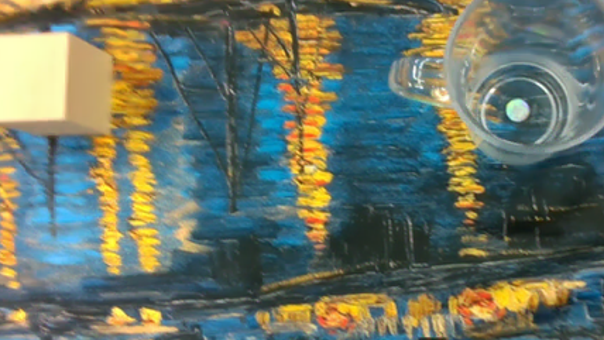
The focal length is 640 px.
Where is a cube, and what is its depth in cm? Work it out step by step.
Pixel: (50, 81)
Edges: (49, 33), (49, 136)
Apparent size = 136 - 33 = 103 px
True size ≈ 7.6 cm
Depth = focal length · true size / apparent size = 640 · 7.6 / 103 = 47.2 cm
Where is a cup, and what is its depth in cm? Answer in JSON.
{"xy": [535, 64], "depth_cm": 44.4}
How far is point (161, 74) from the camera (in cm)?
48.9
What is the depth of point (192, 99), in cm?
48.4
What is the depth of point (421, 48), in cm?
46.2
